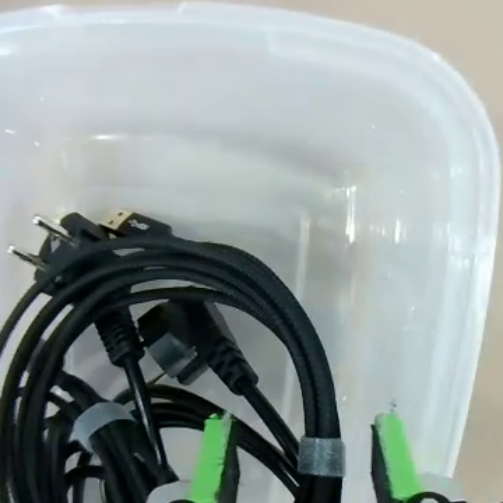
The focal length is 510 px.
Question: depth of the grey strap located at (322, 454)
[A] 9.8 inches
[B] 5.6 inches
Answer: [B]

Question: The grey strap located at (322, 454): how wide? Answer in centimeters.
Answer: 1.3 centimeters

